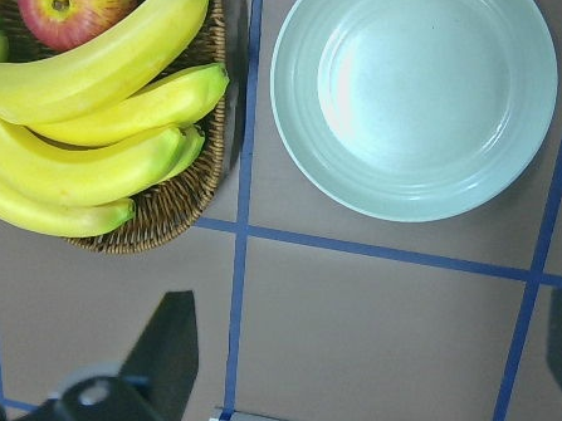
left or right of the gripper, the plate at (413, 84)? right
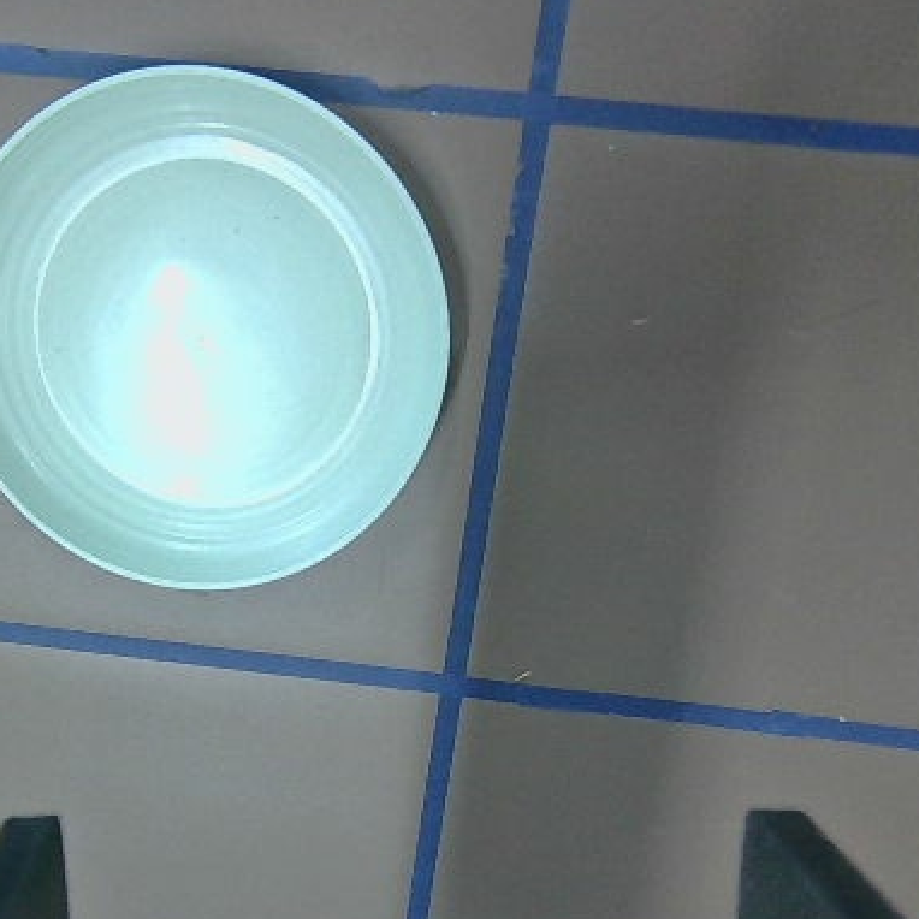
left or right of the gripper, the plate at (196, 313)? left
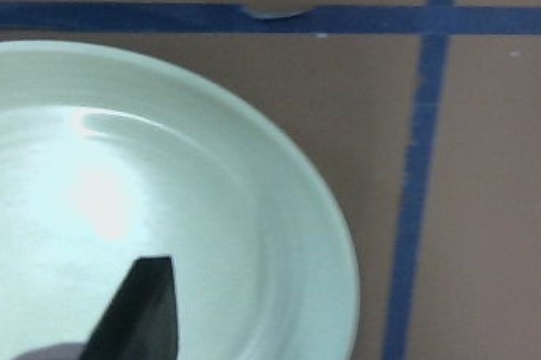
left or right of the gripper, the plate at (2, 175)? left
